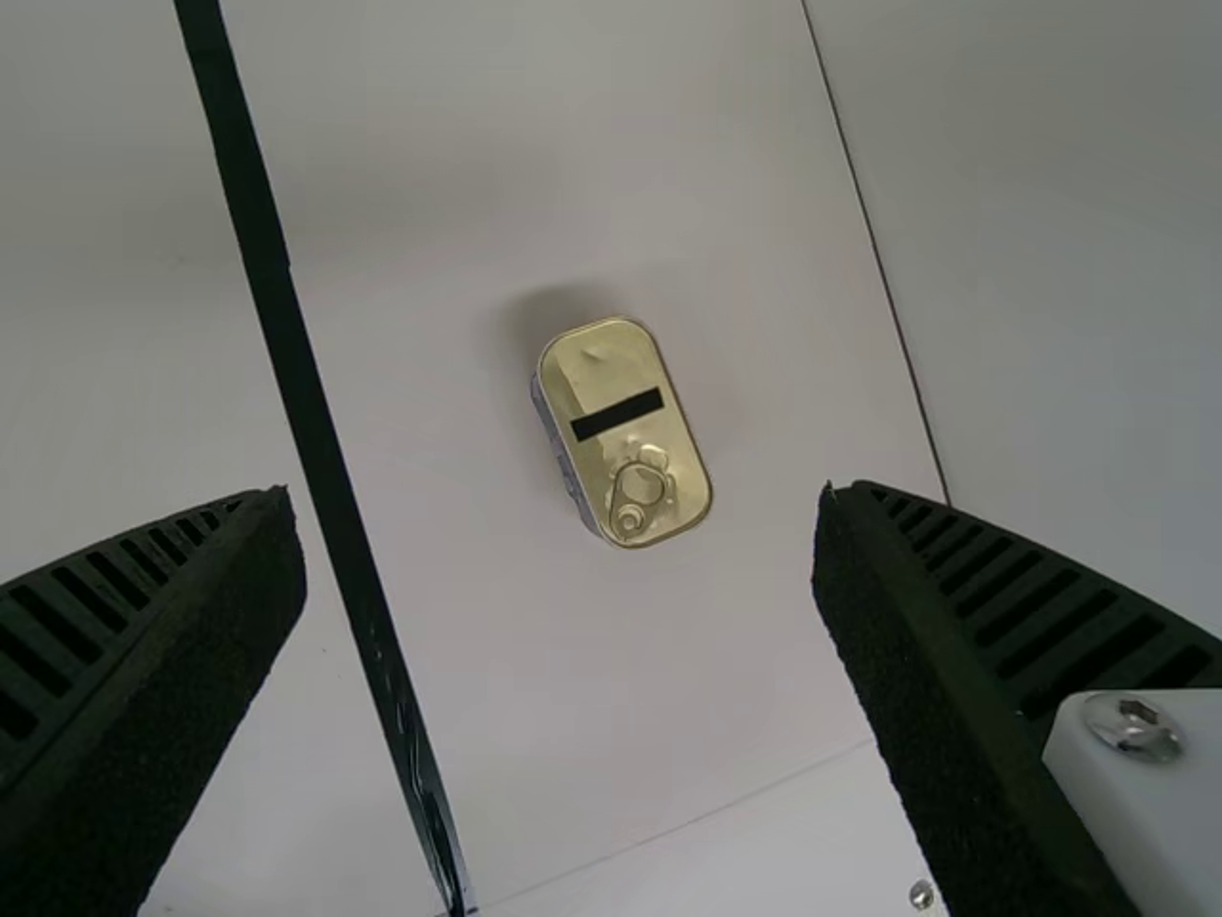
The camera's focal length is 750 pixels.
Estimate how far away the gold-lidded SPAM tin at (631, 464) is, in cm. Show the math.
True size ≈ 10.1 cm
Endpoints: (577, 326), (661, 541)
Apparent size = sqrt((661 - 577)^2 + (541 - 326)^2) = 231 px
Depth = focal length * true size / apparent size = 750 * 10.1 / 231 = 32.8 cm
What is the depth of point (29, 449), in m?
0.32
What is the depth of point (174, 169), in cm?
33.8
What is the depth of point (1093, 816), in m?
0.06
